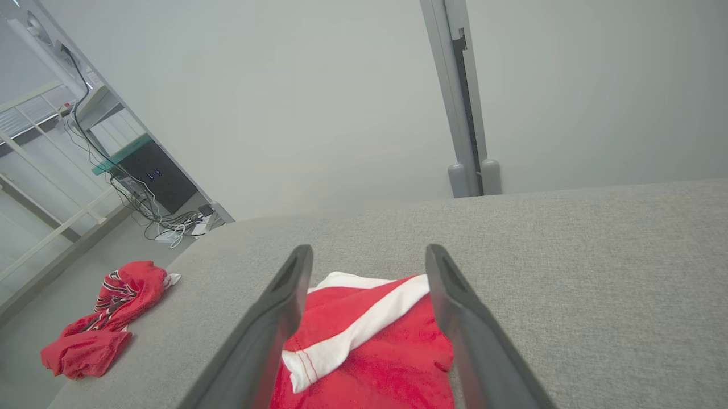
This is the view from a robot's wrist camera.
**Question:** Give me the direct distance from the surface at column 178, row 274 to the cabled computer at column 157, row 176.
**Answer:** The distance is about 1773 mm.

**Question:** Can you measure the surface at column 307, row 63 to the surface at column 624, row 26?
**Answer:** roughly 544 mm

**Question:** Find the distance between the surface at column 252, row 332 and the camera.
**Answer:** 70 mm or so.

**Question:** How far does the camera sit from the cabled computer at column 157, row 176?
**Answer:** Estimated at 1856 mm.

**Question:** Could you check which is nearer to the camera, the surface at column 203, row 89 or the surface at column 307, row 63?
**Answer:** It looks like the surface at column 307, row 63 is nearer.

